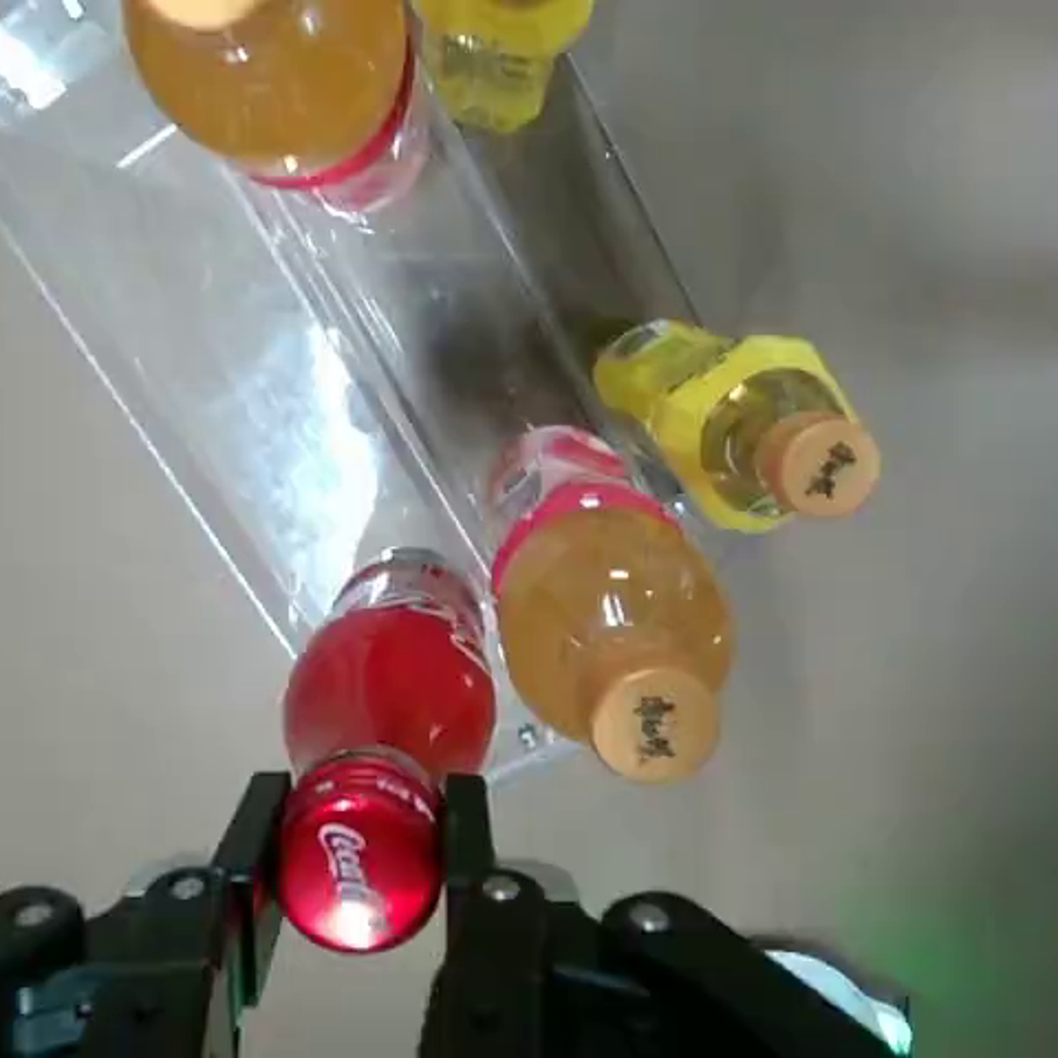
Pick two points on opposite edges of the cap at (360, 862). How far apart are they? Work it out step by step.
Physical span: about 3.0 cm
Opposite edges: (360, 754), (360, 951)
Apparent span = 951 - 754 = 197 px
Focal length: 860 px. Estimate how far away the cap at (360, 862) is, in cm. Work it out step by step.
Distance from the camera = focal length * physical span / apparent span = 860 * 3.0 / 197 = 13.1 cm
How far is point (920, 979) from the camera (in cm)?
56.6
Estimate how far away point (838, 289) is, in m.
0.440
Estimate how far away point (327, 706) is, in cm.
16.8
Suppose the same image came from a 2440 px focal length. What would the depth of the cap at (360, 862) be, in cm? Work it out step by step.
Distance from the camera = focal length * physical span / apparent span = 2440 * 3.0 / 197 = 37.2 cm
